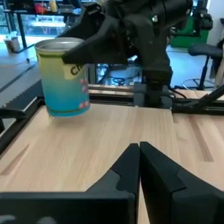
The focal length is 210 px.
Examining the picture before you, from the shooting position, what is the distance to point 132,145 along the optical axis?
0.333 feet

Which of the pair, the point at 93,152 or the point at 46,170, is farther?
the point at 93,152

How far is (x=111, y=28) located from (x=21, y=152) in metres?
0.372

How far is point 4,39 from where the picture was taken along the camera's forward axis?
3.978 metres

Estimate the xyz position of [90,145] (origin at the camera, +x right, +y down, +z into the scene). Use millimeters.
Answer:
(-29, 47, 282)

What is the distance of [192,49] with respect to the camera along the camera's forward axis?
7.461 feet

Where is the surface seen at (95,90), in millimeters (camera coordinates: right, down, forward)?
(-61, -83, 783)

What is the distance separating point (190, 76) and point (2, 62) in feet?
10.121

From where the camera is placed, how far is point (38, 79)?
3.013 meters

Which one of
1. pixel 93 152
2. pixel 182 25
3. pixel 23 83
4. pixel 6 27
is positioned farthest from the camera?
pixel 6 27

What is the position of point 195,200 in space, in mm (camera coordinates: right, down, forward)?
(19, 20, 44)

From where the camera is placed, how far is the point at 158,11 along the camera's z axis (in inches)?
10.93

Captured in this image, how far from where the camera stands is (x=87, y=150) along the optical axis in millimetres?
273

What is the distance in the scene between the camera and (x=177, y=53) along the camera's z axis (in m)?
3.952

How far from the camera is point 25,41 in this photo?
4284 millimetres

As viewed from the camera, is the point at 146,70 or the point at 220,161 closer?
the point at 220,161

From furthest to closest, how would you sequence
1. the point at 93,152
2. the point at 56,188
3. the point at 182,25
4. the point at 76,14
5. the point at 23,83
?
the point at 76,14 → the point at 23,83 → the point at 182,25 → the point at 93,152 → the point at 56,188

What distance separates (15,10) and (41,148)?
4.213m

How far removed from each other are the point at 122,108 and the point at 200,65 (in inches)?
132.61

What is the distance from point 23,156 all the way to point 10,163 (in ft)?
0.094

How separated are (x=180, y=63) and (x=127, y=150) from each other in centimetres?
361.6

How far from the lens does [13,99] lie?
2483mm
